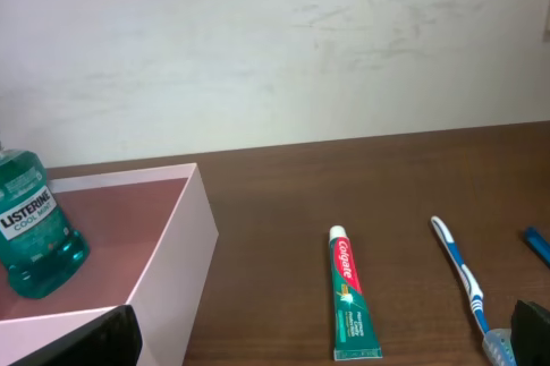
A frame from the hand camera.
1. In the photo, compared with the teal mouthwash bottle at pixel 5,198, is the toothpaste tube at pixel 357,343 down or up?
down
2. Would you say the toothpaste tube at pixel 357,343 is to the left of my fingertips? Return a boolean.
false
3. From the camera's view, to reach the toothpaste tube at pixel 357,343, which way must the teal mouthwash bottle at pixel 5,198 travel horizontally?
right
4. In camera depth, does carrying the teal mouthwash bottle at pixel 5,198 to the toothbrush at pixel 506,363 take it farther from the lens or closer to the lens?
closer
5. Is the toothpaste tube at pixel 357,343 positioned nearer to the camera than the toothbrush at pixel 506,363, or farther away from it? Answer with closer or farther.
farther
